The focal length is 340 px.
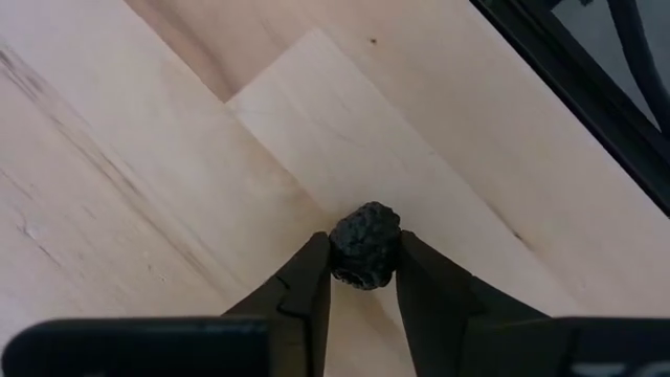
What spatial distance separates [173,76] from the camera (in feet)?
0.370

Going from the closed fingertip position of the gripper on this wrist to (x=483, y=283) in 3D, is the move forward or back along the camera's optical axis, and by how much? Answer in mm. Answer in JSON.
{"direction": "back", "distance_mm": 38}

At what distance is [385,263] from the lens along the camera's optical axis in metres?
0.100

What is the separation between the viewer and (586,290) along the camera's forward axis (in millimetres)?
124

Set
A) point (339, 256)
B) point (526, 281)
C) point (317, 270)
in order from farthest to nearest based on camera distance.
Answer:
point (526, 281)
point (339, 256)
point (317, 270)

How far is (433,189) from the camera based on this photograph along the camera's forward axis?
12.0cm

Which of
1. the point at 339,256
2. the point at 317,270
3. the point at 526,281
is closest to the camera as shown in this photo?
the point at 317,270

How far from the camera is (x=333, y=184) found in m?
0.116

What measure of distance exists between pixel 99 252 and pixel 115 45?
68 millimetres

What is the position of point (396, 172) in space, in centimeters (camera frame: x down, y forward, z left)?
(-0.7, 11.9, -2.1)

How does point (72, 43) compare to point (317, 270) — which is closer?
point (317, 270)

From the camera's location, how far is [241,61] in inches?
4.54

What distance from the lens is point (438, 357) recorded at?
72 millimetres

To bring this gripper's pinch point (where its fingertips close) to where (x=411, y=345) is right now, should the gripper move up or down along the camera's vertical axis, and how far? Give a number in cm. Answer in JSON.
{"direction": "down", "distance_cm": 2.1}

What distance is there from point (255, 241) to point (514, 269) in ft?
0.302

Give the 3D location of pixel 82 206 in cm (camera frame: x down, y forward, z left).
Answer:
(0.5, 10.7, 8.1)

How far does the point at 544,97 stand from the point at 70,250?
17.2 centimetres

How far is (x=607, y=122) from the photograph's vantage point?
0.128 meters

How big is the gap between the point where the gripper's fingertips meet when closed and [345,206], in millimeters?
17

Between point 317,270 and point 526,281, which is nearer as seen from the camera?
point 317,270

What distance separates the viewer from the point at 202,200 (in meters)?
0.111

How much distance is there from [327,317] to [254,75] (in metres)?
0.081

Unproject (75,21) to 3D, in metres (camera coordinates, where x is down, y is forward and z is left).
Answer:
(-0.056, 0.110, 0.086)

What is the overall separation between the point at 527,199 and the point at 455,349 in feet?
0.265

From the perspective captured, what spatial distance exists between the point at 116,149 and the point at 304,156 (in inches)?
2.40

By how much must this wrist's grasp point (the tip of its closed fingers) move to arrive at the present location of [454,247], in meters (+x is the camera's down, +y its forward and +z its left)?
(0.001, 0.010, -0.031)

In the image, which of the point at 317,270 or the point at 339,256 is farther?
the point at 339,256
